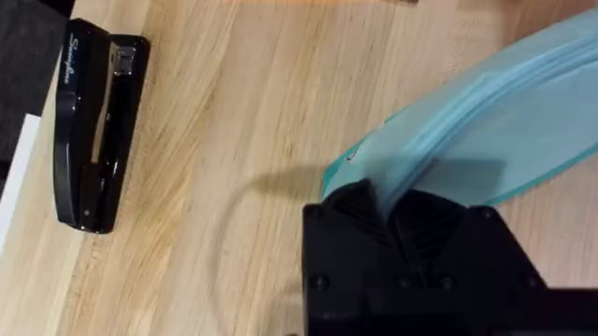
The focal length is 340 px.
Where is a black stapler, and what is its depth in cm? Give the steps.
Position in the image: (105, 57)
Opposite edges: (72, 226), (108, 34)
Apparent size = √((108 - 72)² + (226 - 34)²) = 195 px
Real size ≈ 16.4 cm
Distance = focal length · real size / apparent size = 340 · 16.4 / 195 = 28.6 cm
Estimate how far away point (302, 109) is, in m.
0.287
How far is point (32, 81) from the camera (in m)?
1.452
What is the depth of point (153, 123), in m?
0.318
